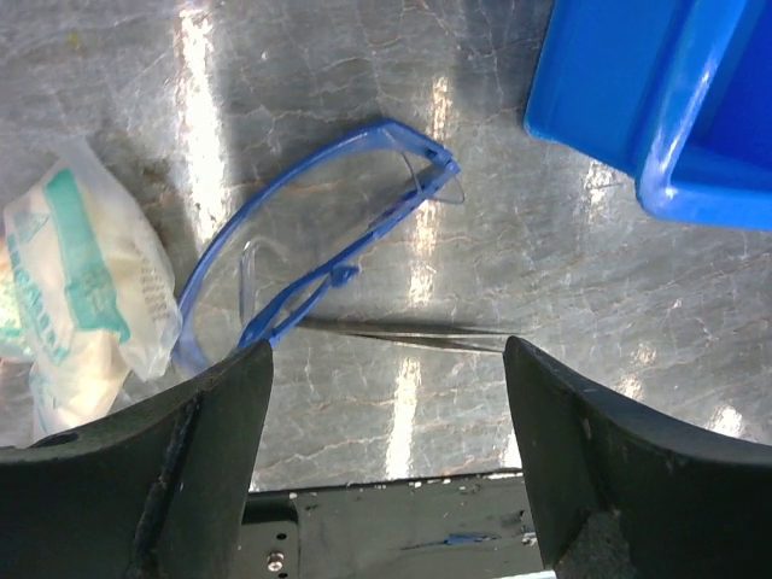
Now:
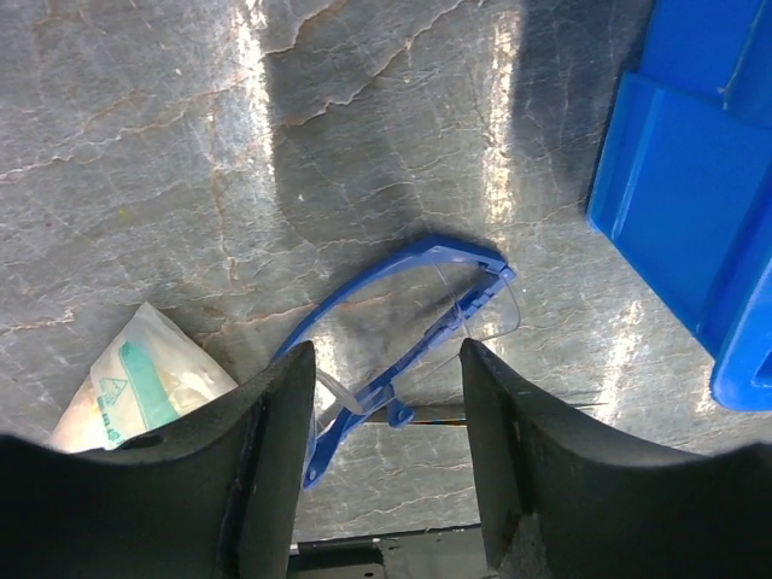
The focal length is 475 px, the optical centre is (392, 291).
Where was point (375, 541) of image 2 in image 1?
[292, 496]
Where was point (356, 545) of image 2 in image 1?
[271, 502]
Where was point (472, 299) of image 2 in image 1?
[417, 191]
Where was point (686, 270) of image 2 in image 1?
[613, 116]
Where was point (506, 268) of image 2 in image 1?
[451, 161]
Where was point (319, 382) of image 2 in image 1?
[254, 280]
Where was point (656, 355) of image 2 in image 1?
[577, 286]
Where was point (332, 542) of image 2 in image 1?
hidden
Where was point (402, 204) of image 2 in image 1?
[360, 81]
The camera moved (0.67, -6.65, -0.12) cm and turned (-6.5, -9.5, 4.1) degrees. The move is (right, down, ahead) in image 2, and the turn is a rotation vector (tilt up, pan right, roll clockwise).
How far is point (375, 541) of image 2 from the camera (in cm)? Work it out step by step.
Match in image 1: (292, 496)
Lens distortion: small
Without the rotation = (292, 496) rotated by (6.5, 9.5, -4.1) degrees = (387, 435)
Parallax in y = 435 − 541 = -106 px
Pixels from centre = 435 − 291 = 144 px
Depth = (focal length × move down − pixels from centre × move ahead) / parallax = (475 × (-6.65) − 144 × (-0.12)) / (-106) = (-3158.75 − (-17.28)) / (-106) = -3141.47 / (-106) = 29.6 cm
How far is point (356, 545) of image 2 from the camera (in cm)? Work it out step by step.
Match in image 1: (271, 502)
Lens distortion: small
Without the rotation = (271, 502) rotated by (6.5, 9.5, -4.1) degrees = (368, 441)
Parallax in y = 441 − 545 = -104 px
Pixels from centre = 441 − 291 = 150 px
Depth = (focal length × move down − pixels from centre × move ahead) / parallax = (475 × (-6.65) − 150 × (-0.12)) / (-104) = (-3158.75 − (-18)) / (-104) = -3140.75 / (-104) = 30.2 cm
